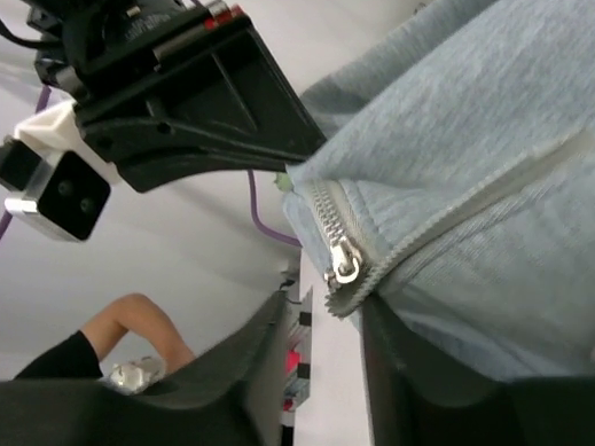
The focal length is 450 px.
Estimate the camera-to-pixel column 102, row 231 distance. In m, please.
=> 1.253 meters
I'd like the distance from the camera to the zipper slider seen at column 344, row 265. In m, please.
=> 0.144 meters
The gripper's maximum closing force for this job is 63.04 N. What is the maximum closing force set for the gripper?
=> 63.04 N
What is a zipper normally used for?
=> Fastening and opening clothing or bags
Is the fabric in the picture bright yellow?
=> No, it's light blue.
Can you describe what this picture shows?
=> A black robot gripper is holding a piece of light blue fabric with a metal zipper, while another gripper's fingers reach in from the bottom edge and a person's bent arm shows in the background.
